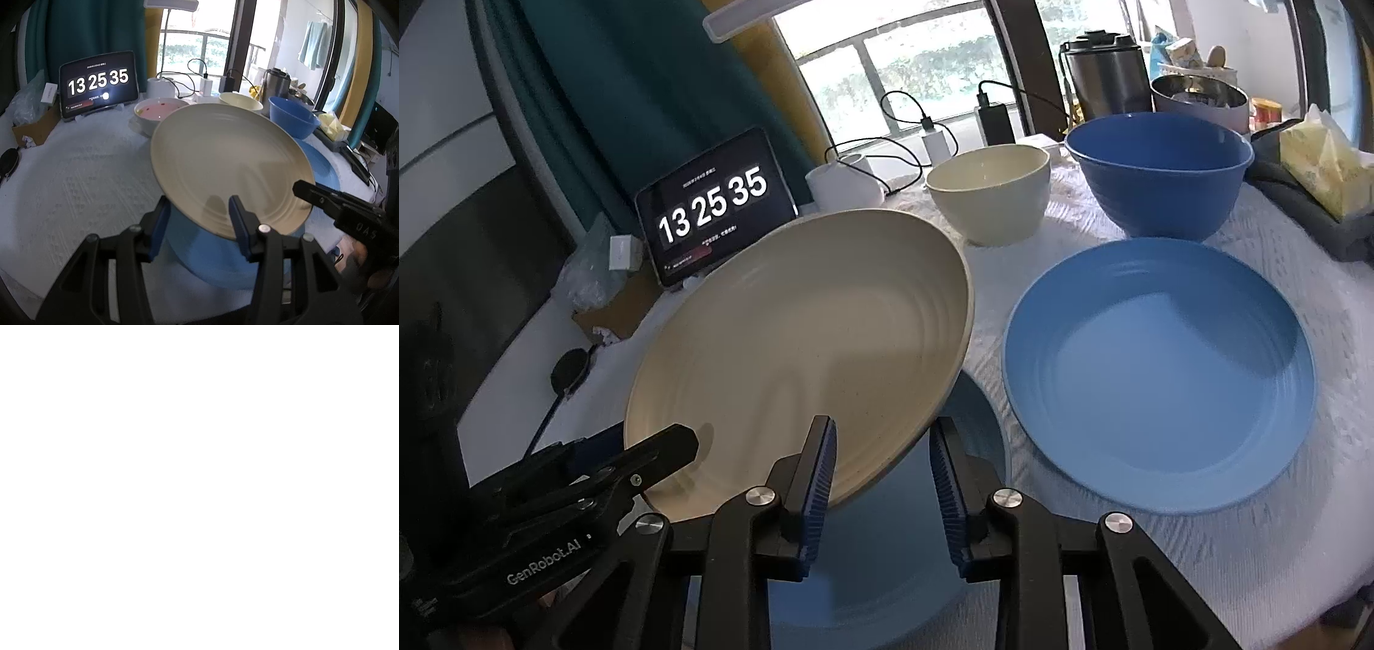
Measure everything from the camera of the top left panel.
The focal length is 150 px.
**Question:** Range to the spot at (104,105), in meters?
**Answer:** Approximately 0.354m.

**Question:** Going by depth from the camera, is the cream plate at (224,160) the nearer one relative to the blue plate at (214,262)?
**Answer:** No.

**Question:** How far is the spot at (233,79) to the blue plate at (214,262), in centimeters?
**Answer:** Approximately 51.4cm.

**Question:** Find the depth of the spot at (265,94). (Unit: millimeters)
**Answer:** Approximately 431mm.

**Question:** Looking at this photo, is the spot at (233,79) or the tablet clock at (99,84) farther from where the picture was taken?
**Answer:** The spot at (233,79).

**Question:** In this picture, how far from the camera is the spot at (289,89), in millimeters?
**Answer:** Approximately 442mm.

